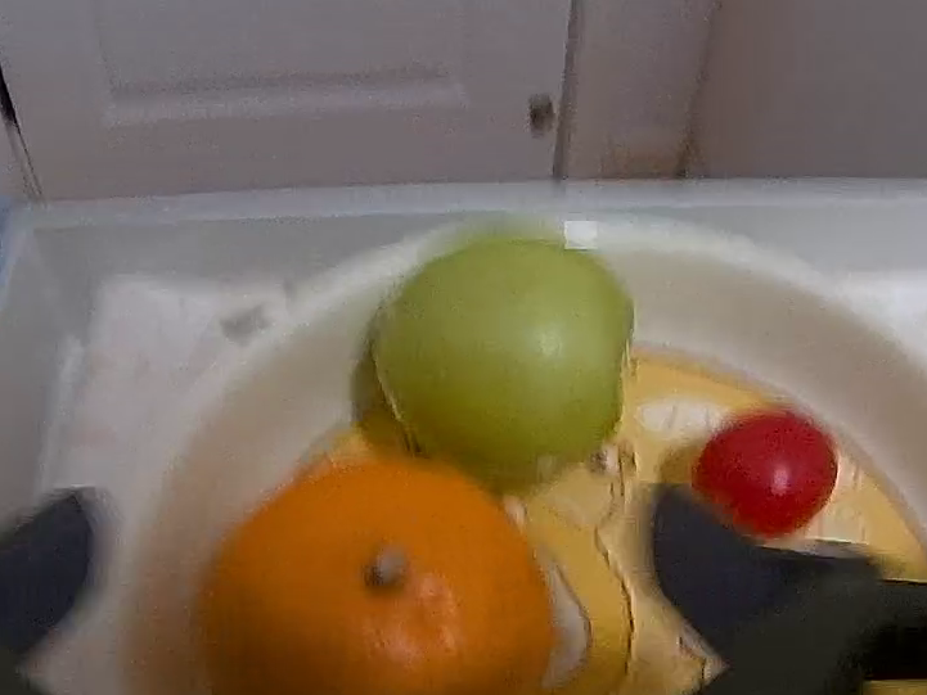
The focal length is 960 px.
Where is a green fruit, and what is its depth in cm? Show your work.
Position in the image: (500, 347)
Edge pixels: (397, 414), (629, 298)
Apparent span = √((629 − 397)² + (414 − 298)²) = 259 px
Real span ≈ 5.5 cm
Depth = focal length × real span ÷ apparent span = 960 × 5.5 ÷ 259 = 20.4 cm
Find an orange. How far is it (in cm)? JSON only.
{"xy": [379, 614], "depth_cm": 14.6}
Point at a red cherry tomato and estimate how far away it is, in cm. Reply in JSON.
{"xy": [765, 469], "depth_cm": 19.3}
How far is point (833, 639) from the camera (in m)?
0.078
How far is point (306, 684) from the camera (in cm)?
14.5
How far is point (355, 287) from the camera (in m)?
0.224
